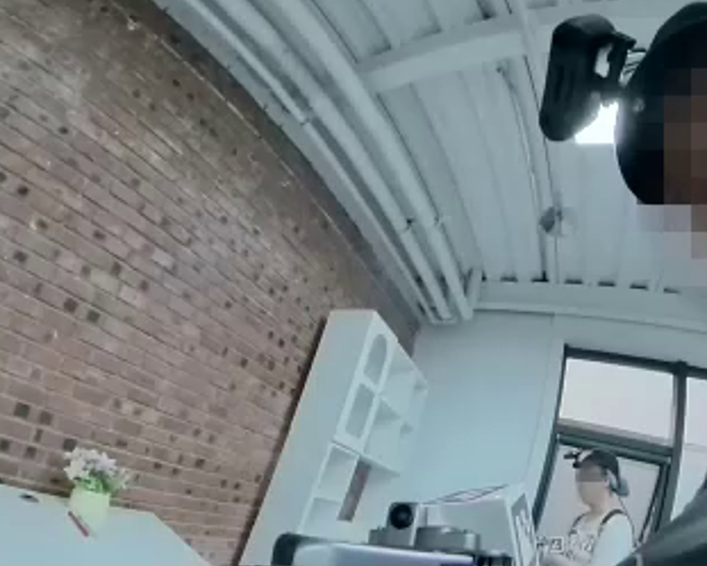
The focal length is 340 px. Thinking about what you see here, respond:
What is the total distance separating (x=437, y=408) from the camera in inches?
96.40

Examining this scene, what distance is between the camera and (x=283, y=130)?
1746 mm

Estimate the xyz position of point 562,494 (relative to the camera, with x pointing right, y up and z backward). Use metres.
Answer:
(1.554, -1.324, -2.027)

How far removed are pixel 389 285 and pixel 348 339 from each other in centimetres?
98.8

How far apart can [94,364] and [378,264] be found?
1.891 m

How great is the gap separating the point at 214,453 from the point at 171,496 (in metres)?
0.257

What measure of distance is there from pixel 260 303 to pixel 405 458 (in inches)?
54.99

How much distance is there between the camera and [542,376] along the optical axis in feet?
7.899

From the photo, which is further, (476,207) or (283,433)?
(476,207)

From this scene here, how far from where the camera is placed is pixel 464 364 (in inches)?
103.08

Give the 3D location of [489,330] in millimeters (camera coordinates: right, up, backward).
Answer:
(1081, -335, -2751)

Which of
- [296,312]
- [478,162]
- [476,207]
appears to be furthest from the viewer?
[476,207]

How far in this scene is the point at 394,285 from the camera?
2633mm

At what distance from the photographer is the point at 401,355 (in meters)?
1.945

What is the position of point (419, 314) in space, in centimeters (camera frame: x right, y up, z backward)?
(55.4, -25.4, -297.4)

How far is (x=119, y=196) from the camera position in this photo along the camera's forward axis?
998 millimetres

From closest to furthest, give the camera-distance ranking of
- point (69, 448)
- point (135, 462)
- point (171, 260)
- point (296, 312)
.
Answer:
point (69, 448) → point (135, 462) → point (171, 260) → point (296, 312)

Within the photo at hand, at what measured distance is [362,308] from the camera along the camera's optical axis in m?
2.217

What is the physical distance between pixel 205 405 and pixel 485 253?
2.301m

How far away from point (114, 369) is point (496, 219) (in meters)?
2.390

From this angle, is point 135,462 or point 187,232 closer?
point 135,462

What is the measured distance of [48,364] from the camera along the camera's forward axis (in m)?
0.726

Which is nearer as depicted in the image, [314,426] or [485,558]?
[485,558]
